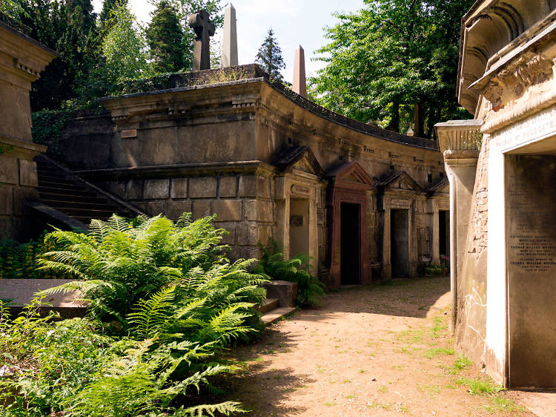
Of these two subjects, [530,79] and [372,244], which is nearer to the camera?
[530,79]

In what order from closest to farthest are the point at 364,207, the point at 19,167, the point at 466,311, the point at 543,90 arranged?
the point at 543,90 < the point at 466,311 < the point at 19,167 < the point at 364,207

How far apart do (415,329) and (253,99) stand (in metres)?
5.23

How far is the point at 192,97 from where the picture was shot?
8555 millimetres

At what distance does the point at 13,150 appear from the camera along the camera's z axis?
270 inches

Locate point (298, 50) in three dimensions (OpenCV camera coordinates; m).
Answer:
(0.67, -5.21, 13.15)

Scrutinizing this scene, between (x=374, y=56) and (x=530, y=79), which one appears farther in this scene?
(x=374, y=56)

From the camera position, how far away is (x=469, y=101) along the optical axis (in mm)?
5758

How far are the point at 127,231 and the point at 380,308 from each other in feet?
18.2

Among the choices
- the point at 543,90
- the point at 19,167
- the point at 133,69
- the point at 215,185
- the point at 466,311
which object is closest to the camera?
the point at 543,90

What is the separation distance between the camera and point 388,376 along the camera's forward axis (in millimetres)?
4285

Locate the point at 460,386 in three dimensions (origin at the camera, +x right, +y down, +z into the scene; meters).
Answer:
(1.82, 1.77, 3.97)

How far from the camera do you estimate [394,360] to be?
4.82m

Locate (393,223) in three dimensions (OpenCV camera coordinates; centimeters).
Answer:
(414, 55, 1432)

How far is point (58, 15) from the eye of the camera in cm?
1630

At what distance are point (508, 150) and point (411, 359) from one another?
2659mm

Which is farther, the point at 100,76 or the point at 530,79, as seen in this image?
the point at 100,76

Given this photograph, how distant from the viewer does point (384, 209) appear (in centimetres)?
1295

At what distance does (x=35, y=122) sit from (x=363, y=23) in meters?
15.3

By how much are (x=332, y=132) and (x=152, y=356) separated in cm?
908

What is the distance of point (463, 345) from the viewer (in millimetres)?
4871

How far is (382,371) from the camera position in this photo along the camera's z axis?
445cm

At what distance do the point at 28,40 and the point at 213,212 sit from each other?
4509 mm
